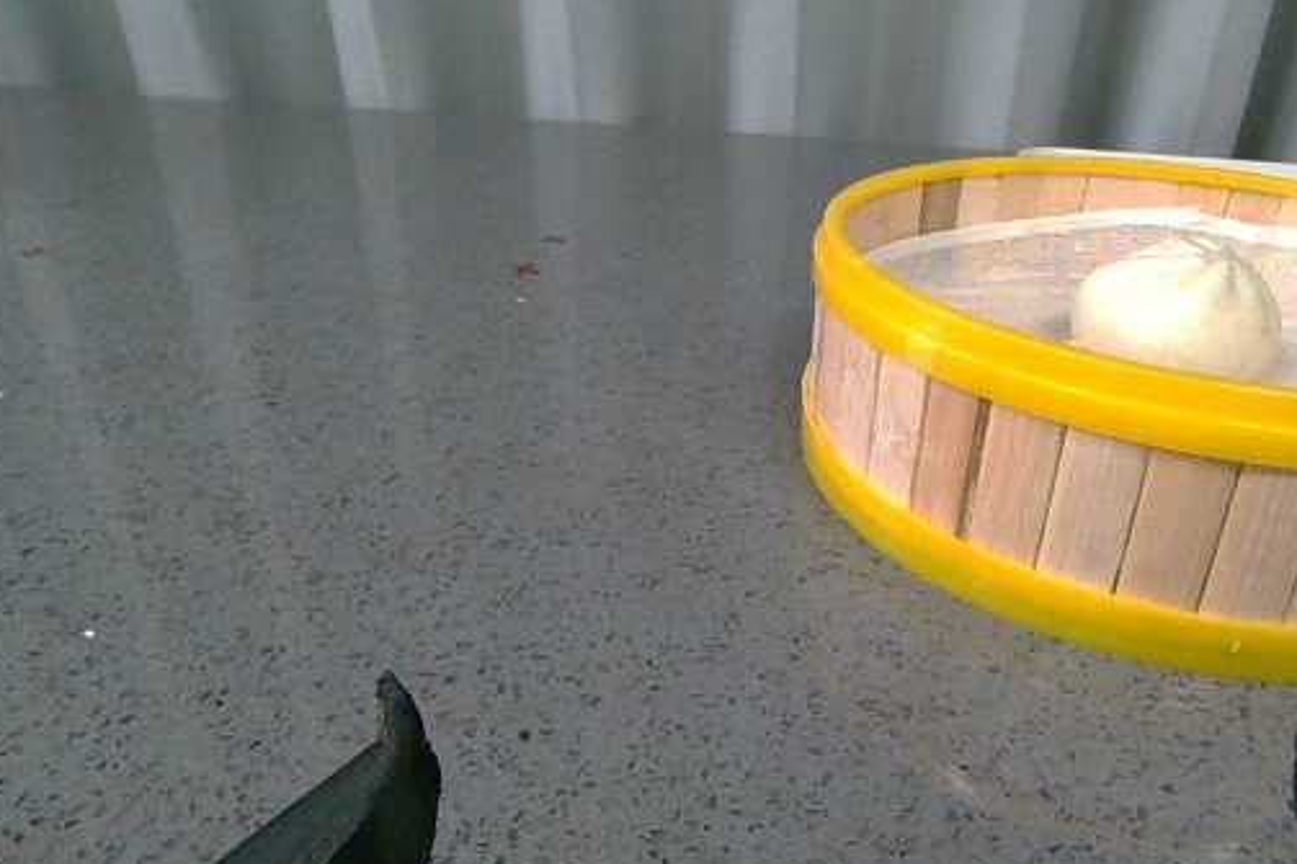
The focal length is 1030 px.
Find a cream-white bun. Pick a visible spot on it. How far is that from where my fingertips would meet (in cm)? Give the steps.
Where the fingertips would meet: pixel (854, 760), depth ≈ 10.2 cm
Cream-white bun: pixel (1182, 303), depth ≈ 28.0 cm
Ahead = object depth − fingertip depth = 28.0 − 10.2 = 17.8 cm
Right of the fingertips ≈ 10.5 cm
Down from the fingertips ≈ -8.7 cm
Distance = √(ahead² + right² + down²) = √(17.8² + 10.5² + (-8.7)²) = 22.4 cm
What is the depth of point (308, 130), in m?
0.730
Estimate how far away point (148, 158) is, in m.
0.626
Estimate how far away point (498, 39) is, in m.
0.740
